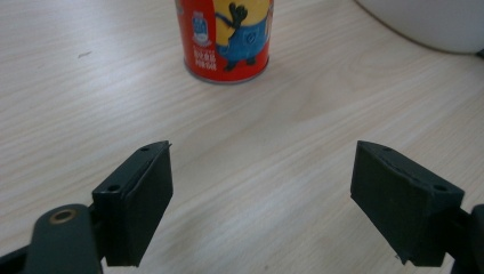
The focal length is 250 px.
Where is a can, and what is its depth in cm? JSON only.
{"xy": [224, 25], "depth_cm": 15.0}
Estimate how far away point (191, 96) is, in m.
0.18
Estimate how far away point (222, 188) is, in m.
0.13
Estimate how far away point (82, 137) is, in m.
0.15
